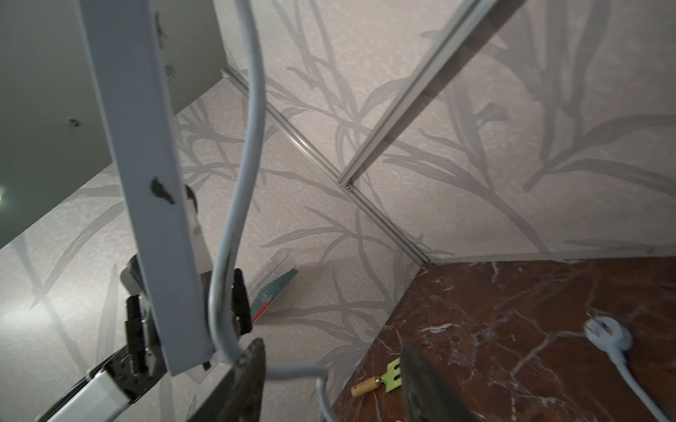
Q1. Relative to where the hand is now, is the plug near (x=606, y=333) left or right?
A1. Right

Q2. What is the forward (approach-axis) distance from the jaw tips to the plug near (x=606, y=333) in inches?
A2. Roughly 5 inches

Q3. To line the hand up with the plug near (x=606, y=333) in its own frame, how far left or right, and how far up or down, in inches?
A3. Right: 13 inches / down: 6 inches

